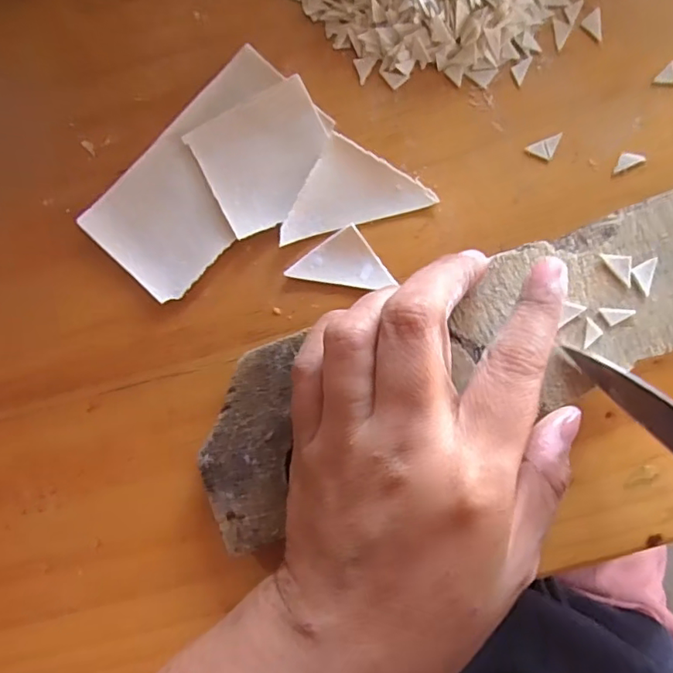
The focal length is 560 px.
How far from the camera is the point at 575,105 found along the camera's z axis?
22.3cm

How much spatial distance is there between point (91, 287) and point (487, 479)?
16.5 cm

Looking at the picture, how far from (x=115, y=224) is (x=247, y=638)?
0.159 metres

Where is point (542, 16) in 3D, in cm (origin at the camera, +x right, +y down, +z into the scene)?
(8.3, -12.8, 22.3)

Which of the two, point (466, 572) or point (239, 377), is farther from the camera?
point (239, 377)

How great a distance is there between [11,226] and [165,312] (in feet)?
0.236

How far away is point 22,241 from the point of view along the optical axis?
22.1cm

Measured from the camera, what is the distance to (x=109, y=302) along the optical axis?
0.220 m

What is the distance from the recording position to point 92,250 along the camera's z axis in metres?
0.219

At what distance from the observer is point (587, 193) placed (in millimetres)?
222

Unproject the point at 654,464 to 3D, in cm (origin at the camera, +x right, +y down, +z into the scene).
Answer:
(12.2, 4.9, 21.5)

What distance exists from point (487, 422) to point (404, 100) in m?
0.135

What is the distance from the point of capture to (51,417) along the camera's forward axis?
0.726ft

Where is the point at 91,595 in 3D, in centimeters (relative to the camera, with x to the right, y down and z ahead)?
(-9.6, 10.2, 21.7)

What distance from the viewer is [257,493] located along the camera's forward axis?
20.3 cm

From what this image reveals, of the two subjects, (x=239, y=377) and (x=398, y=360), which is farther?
(x=239, y=377)

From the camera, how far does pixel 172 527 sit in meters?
0.217

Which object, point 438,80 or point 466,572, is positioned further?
point 438,80

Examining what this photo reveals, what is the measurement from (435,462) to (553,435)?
5.5 centimetres

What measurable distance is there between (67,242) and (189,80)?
84 millimetres

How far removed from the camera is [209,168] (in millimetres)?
220
